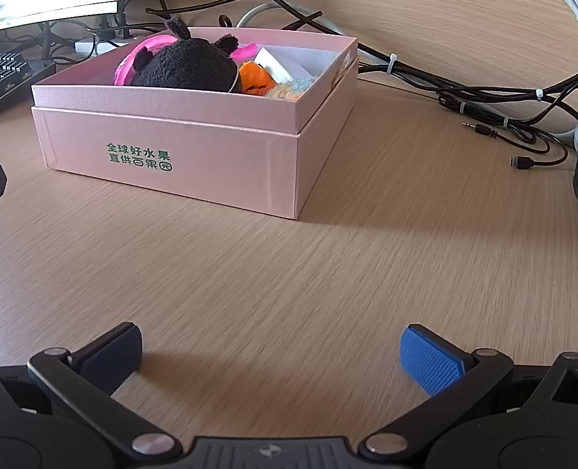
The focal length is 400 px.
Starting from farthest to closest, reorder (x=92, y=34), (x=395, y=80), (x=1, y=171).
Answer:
(x=92, y=34) → (x=395, y=80) → (x=1, y=171)

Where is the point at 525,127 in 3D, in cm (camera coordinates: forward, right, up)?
(33.7, 23.8, 10.7)

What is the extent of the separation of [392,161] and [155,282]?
0.610ft

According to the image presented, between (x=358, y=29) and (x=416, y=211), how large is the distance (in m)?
0.275

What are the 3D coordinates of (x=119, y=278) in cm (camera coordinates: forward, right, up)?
(17.7, -8.0, -2.1)

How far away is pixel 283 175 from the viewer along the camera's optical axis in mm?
199

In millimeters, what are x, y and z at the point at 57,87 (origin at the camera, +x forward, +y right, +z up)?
(218, -152, 98)

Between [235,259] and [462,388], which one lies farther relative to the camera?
[235,259]

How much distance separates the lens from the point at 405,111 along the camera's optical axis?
35.9 cm

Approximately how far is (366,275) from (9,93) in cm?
46.5

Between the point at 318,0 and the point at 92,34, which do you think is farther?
the point at 92,34

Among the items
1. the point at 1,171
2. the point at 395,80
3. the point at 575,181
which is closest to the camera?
the point at 1,171

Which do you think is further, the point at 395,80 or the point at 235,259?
the point at 395,80

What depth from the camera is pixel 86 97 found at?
0.214m

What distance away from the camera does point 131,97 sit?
0.668ft

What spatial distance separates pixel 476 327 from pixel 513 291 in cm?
3.7

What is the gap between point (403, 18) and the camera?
36.7 centimetres

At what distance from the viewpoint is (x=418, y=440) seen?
0.057 meters

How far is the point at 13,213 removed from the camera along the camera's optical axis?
216 mm

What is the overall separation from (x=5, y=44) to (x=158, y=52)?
73.0cm

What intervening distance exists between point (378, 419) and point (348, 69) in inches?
9.73

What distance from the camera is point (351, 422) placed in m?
0.127

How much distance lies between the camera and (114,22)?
525 millimetres
